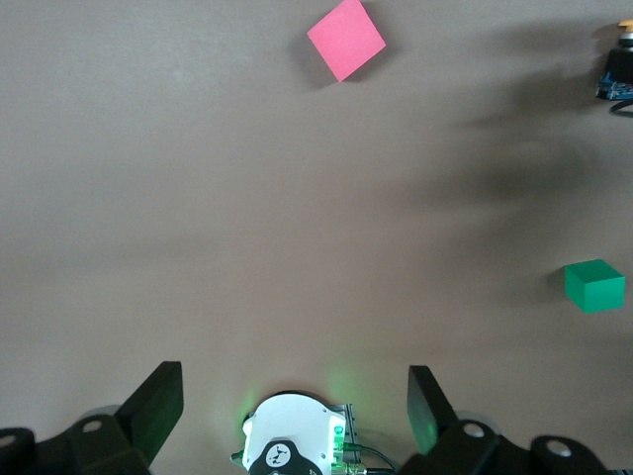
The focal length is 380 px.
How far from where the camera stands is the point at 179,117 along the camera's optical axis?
488 mm

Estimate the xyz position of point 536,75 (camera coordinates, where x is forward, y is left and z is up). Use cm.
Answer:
(44.8, -25.6, 19.6)

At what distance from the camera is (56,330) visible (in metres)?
0.64

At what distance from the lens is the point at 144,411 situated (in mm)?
118

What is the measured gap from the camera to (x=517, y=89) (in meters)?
0.46

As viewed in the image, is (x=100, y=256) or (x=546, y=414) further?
(x=546, y=414)

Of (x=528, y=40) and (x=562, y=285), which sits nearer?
(x=528, y=40)

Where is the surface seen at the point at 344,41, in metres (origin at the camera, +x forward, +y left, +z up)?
(0.390, -0.026, 0.205)

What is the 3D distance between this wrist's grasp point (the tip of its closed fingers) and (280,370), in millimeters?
518

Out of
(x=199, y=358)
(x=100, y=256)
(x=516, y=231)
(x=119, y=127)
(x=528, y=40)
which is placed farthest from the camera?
(x=199, y=358)

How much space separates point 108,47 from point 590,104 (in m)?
0.59

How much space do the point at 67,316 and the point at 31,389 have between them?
204 mm

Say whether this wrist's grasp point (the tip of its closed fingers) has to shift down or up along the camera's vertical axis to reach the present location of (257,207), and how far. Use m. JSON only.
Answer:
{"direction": "up", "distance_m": 0.110}

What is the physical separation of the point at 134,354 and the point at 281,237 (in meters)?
0.35

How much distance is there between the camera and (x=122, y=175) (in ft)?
1.72

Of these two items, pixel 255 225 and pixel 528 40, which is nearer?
pixel 528 40

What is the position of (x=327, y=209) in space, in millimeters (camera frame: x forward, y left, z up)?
(529, -11, 45)

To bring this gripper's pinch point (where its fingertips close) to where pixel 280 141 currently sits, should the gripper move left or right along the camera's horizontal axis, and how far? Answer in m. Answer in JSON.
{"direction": "left", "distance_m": 0.040}

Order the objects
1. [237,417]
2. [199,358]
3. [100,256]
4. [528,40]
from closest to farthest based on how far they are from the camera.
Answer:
[528,40] → [100,256] → [199,358] → [237,417]

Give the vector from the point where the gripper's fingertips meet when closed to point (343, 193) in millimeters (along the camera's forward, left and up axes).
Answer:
(355, -43, 127)

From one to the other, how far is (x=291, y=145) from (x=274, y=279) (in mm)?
202

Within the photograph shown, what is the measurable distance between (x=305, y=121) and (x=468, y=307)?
14.41 inches

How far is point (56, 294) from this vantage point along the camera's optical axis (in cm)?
61.1

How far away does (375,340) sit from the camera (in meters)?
0.62

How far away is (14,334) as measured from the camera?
0.65 metres

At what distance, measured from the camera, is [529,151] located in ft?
1.59

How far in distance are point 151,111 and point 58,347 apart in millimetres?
457
